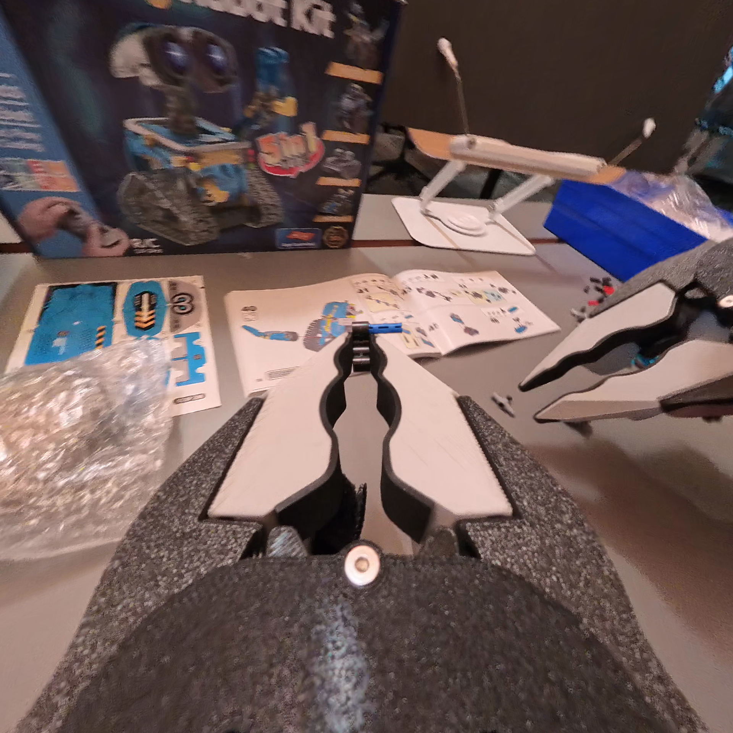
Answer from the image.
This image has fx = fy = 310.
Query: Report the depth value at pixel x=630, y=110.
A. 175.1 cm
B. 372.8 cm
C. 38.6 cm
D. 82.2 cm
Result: C
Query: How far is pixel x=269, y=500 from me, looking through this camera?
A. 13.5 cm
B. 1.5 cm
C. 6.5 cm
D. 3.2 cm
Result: C
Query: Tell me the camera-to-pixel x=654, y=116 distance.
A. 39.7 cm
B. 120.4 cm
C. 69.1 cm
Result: A
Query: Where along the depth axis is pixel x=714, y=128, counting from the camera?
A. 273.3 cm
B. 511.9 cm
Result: A
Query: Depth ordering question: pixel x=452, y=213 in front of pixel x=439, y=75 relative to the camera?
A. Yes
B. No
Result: B
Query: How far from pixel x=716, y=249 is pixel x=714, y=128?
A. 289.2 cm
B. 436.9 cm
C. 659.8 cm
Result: B
